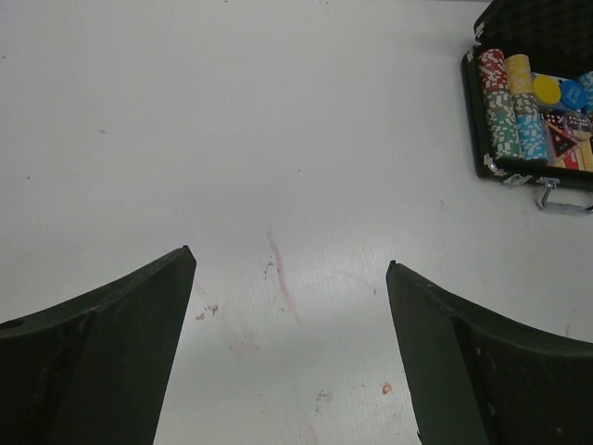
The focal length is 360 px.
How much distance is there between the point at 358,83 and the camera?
50.7 centimetres

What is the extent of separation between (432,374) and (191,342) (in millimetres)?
312

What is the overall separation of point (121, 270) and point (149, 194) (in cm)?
8.7

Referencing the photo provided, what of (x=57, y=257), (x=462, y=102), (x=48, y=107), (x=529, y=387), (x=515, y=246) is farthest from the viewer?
(x=462, y=102)

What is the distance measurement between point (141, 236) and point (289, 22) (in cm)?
35.8

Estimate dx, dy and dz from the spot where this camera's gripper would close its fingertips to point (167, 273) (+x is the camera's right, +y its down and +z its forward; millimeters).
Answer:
(-41, -2, -20)

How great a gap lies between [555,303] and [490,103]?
0.950 ft

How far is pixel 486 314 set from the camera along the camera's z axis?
3.65 inches

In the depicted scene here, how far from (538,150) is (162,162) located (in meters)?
0.492

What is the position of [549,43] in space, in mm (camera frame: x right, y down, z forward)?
(383, -281, 548)

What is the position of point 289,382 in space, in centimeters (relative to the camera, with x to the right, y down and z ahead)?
(-1.0, 16.3, 37.9)

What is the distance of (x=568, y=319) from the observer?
0.483 metres

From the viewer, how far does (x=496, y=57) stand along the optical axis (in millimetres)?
525

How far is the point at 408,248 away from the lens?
1.493 feet

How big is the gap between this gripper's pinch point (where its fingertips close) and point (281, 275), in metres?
0.261

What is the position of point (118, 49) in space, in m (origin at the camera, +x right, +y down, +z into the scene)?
(-0.220, -0.216, 0.437)

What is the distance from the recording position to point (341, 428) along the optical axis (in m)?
0.378

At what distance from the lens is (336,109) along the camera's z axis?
1.595 ft

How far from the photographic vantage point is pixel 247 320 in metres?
0.386

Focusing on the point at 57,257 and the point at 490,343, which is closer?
the point at 490,343

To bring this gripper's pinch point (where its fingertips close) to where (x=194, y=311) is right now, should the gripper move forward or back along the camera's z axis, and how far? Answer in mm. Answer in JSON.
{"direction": "forward", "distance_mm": 227}

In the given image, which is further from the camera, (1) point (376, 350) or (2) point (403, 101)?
(2) point (403, 101)

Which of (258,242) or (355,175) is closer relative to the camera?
(258,242)

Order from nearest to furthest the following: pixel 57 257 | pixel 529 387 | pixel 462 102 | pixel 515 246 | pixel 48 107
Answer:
pixel 529 387 → pixel 57 257 → pixel 48 107 → pixel 515 246 → pixel 462 102

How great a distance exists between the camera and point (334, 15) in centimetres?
53.1

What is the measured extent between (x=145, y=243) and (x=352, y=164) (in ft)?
0.871

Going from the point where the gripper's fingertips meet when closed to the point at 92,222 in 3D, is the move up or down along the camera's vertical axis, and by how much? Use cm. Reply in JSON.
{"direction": "up", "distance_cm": 2.4}
